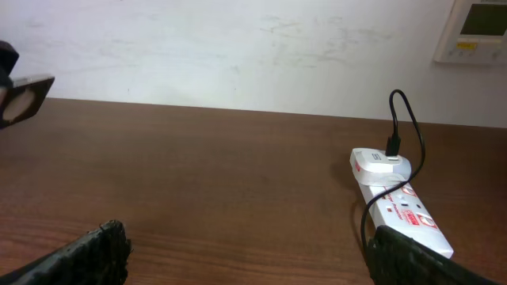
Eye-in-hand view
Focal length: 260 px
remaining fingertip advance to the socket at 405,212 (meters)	0.173
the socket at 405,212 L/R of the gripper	right
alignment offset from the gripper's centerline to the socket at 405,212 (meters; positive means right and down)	0.184, 0.133
